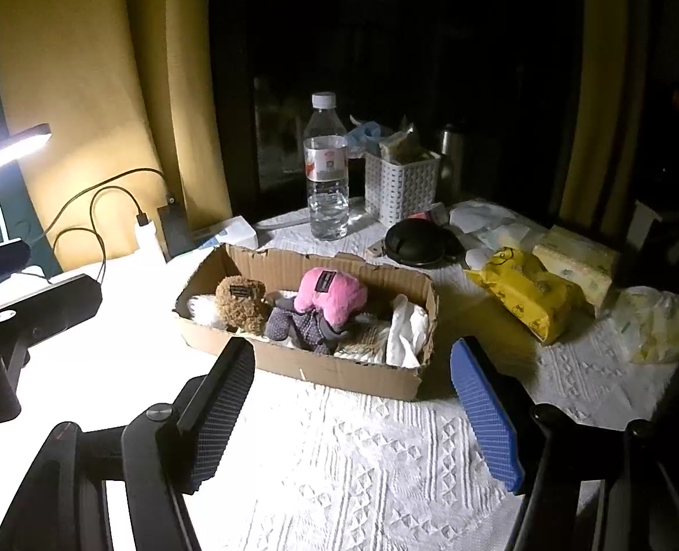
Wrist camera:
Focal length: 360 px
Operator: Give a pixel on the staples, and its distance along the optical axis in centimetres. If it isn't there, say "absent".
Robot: absent
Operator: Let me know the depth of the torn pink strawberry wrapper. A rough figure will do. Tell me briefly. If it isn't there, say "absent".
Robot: absent
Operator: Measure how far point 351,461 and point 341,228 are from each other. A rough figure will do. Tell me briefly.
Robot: Taking depth into account, point 351,461 and point 341,228 are 36cm apart.
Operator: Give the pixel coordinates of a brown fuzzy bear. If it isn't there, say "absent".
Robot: 240,302
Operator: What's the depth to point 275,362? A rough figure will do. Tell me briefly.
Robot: Point 275,362 appears at a camera distance of 34cm.
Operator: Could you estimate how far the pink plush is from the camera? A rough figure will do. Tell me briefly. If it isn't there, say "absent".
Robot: The camera sees the pink plush at a depth of 35cm.
